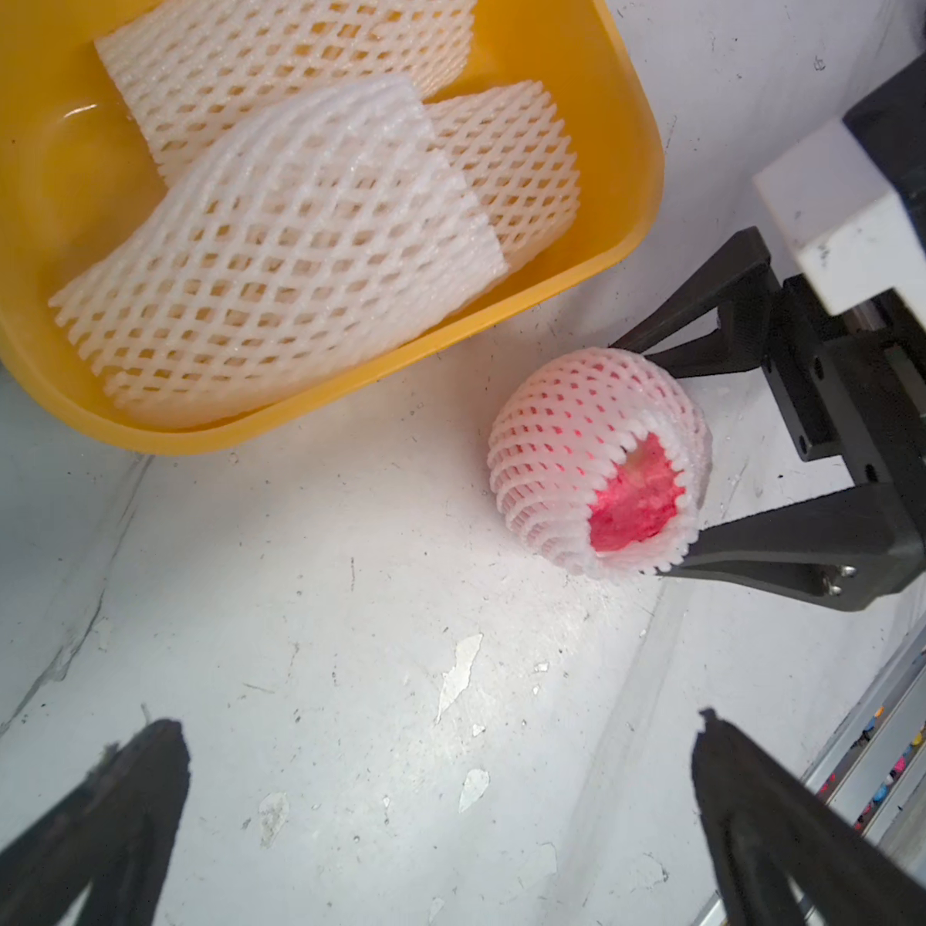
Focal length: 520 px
**Question:** quick one: x, y, z of the apple from the camera in inches? axes x right, y down, z forward.
**Answer:** [2.6, 0.7, 7.4]

